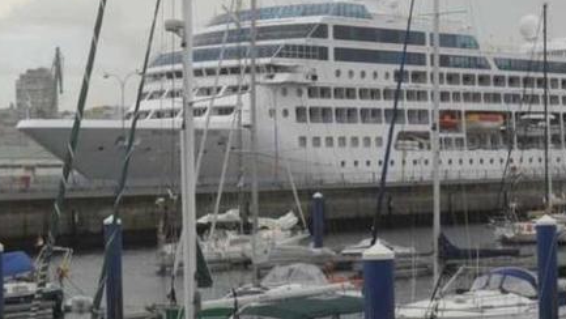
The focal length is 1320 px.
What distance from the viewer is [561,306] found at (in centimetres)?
2903

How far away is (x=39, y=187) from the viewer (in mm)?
71624

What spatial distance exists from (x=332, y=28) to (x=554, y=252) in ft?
183

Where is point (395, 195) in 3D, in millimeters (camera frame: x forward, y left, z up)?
(76767, -6536, -2087)

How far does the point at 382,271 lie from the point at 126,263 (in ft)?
132

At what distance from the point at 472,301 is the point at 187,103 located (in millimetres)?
9357

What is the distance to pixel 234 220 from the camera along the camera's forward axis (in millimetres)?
56412

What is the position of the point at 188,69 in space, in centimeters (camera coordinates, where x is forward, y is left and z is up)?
(2120, 149, 142)

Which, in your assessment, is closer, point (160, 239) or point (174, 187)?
point (160, 239)

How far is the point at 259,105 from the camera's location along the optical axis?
248ft

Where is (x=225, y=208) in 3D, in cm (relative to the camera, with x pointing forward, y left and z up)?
(6675, 288, -247)

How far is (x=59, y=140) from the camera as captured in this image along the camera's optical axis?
68906mm

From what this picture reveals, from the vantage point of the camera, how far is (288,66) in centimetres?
7644

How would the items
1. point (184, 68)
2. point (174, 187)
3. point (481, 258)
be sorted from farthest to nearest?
1. point (174, 187)
2. point (481, 258)
3. point (184, 68)

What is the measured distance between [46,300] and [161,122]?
3473 cm

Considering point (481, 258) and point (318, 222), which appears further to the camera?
point (318, 222)

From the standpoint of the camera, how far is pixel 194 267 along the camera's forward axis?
21.4 meters

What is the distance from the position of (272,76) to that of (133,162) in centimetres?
961

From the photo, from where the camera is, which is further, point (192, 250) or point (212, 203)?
point (212, 203)

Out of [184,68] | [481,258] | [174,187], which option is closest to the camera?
[184,68]

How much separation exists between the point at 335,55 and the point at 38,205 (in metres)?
22.7

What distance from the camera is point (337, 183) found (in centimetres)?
7765

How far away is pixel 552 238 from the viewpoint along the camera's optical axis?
23.7 metres
